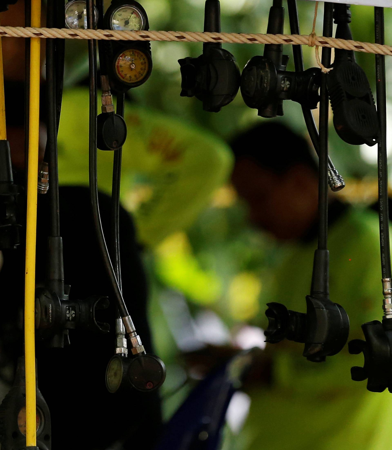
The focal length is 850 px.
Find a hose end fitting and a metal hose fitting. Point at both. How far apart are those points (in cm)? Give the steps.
Hose end fitting: at (133, 336), depth: about 131.2 cm
Metal hose fitting: at (120, 338), depth: about 134.6 cm
Offset across the image: about 2.4 cm
Depth offset = 134.6 - 131.2 = 3.4 cm
Straight-line distance = sqrt(offset across the image^2 + depth offset^2) = sqrt(2.4^2 + 3.4^2) = 4.2 cm
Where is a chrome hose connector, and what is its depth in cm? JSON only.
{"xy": [106, 95], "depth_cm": 131.8}
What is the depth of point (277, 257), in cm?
176.8
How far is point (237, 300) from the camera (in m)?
1.735
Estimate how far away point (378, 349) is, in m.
1.258
